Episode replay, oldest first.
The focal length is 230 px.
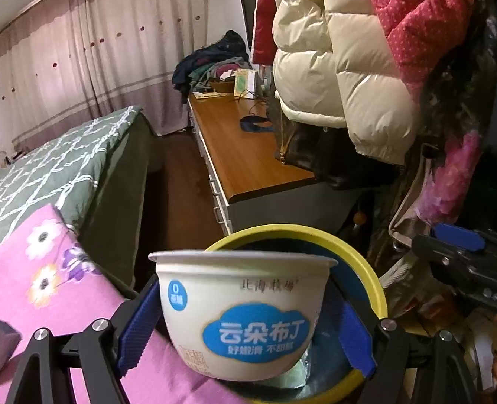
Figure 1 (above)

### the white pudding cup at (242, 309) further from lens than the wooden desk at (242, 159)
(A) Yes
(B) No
(B) No

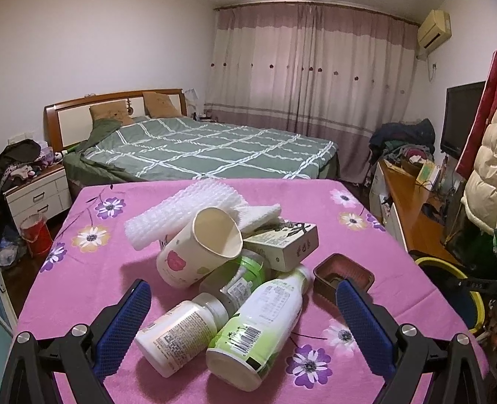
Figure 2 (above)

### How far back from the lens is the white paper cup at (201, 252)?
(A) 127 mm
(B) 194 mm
(B) 194 mm

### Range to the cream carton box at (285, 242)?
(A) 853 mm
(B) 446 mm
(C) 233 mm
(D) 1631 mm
(C) 233 mm

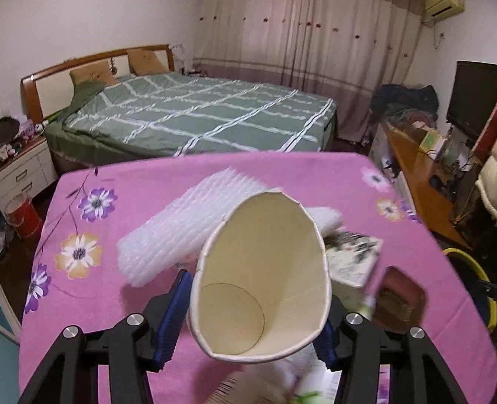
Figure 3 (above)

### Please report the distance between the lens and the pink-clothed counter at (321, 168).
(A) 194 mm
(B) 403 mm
(B) 403 mm

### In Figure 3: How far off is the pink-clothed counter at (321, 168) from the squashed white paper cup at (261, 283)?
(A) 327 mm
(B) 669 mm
(A) 327 mm

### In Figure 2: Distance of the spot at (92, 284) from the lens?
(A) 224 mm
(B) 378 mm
(A) 224 mm

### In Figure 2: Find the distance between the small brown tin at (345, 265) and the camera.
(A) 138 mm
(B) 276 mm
(B) 276 mm

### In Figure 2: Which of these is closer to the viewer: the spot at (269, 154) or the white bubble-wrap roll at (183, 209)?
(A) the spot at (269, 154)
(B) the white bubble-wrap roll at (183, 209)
(B) the white bubble-wrap roll at (183, 209)

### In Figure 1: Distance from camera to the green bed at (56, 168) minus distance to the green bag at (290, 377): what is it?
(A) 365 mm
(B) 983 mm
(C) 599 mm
(C) 599 mm

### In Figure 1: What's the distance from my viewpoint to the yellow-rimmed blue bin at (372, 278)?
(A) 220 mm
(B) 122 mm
(A) 220 mm

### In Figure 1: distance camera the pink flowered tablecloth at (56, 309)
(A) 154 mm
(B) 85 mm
(A) 154 mm

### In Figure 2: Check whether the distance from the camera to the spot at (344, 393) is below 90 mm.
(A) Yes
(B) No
(B) No

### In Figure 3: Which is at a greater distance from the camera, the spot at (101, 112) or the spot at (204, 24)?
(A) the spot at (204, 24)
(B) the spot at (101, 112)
(A) the spot at (204, 24)

